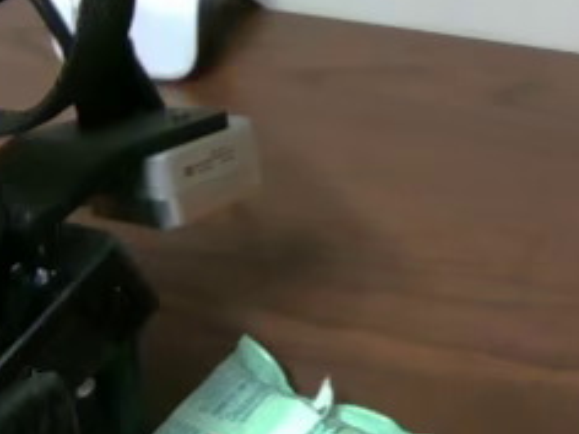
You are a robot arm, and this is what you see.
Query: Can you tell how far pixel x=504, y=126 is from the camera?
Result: around 0.479 m
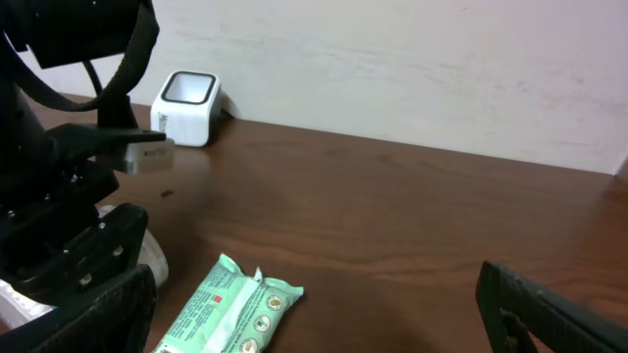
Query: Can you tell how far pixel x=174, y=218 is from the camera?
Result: around 0.354 m
